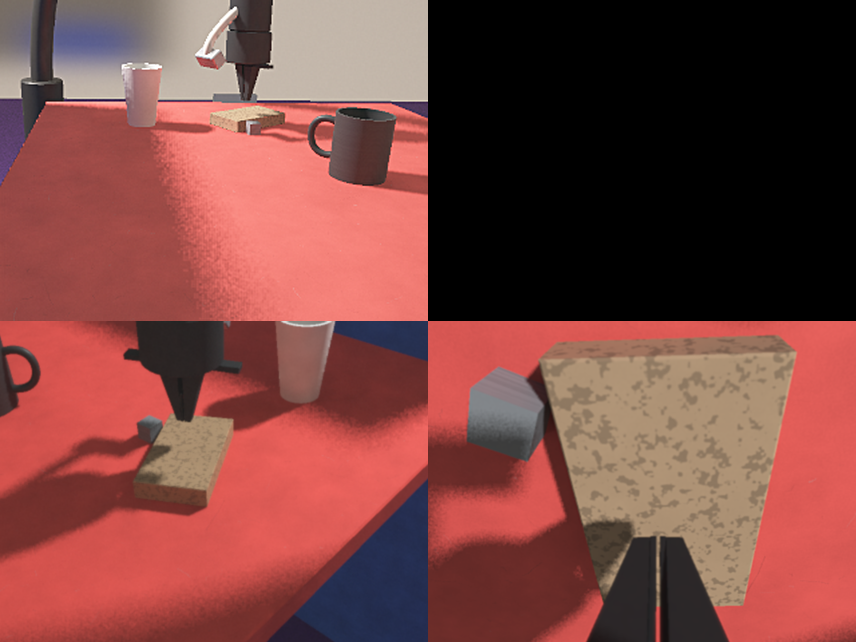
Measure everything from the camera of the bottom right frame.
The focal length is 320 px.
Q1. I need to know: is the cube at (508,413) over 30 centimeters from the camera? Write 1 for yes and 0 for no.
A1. 0

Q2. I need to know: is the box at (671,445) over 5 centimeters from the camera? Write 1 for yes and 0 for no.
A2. 1

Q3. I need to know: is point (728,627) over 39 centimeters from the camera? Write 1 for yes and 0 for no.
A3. 0

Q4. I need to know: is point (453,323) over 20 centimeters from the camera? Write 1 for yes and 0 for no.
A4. 0

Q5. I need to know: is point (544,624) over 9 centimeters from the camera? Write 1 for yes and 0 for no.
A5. 1

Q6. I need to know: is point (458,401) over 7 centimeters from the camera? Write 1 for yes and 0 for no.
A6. 1

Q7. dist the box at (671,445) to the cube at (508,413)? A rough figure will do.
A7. 5 centimeters.

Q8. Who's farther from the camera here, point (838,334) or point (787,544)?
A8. Point (787,544).

